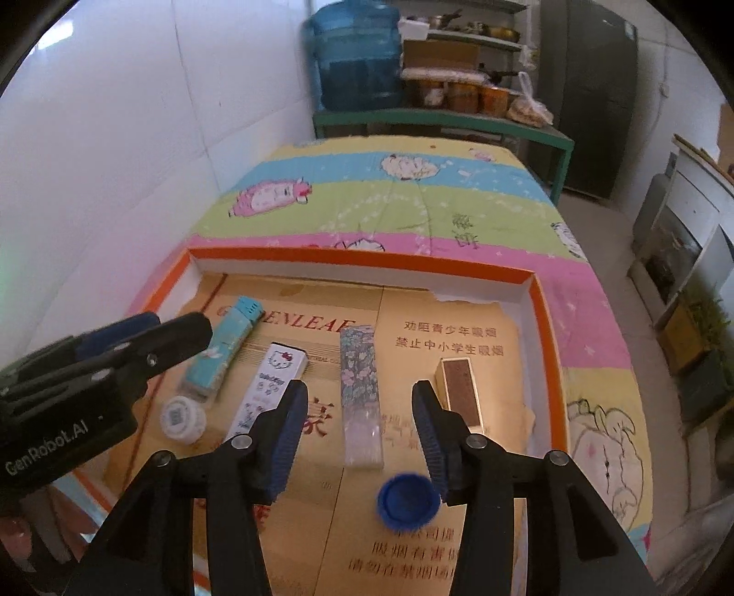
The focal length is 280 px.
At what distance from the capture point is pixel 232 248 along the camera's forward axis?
0.220 metres

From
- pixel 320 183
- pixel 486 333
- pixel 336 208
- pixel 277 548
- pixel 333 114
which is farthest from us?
pixel 333 114

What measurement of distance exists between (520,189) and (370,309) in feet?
1.024

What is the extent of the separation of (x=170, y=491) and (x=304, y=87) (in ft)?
2.910

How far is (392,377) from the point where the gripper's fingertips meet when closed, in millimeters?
40

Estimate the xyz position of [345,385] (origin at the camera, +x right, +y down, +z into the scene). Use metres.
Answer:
(-0.009, 0.037, 0.144)

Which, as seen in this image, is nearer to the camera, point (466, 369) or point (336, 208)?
point (466, 369)

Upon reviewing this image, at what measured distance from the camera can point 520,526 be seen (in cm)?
10.2

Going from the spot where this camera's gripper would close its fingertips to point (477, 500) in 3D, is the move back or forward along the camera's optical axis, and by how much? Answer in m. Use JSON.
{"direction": "back", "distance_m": 0.076}

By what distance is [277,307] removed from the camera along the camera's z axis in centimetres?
21.1

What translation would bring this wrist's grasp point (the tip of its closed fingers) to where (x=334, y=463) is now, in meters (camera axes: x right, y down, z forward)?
(-0.016, 0.044, 0.007)

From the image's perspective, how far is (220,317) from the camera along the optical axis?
0.684 feet

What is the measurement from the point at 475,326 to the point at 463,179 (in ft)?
0.854

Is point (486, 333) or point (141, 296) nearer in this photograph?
point (486, 333)

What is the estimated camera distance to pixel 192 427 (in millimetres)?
138

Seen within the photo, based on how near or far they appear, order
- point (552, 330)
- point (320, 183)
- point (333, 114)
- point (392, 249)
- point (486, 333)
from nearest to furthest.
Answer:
point (552, 330), point (486, 333), point (392, 249), point (320, 183), point (333, 114)

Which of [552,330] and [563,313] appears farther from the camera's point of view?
[563,313]

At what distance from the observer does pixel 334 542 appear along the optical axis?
0.359 ft

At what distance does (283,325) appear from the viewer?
199mm

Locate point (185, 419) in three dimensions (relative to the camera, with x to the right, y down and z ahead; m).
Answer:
(-0.107, 0.065, 0.139)

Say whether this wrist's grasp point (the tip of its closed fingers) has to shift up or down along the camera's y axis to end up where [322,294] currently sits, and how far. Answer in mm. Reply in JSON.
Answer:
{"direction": "up", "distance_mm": 51}

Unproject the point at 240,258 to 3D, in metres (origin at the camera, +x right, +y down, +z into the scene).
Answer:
(-0.105, -0.048, 0.226)

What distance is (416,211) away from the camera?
29.2 centimetres

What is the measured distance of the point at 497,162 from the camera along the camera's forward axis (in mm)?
398

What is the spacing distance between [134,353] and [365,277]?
16.6cm

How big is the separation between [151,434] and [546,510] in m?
0.221

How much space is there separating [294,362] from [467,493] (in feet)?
0.401
